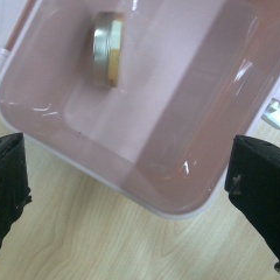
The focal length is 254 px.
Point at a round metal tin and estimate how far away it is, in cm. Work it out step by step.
Pixel: (110, 49)
Edge pixels: (93, 48), (120, 50)
Apparent span = √((120 − 93)² + (50 − 48)²) = 27 px
Real span ≈ 2.4 cm
Distance = focal length × real span / apparent span = 254 × 2.4 / 27 = 22.6 cm
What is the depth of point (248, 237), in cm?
26.7
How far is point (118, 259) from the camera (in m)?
0.29
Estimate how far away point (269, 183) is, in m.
0.08
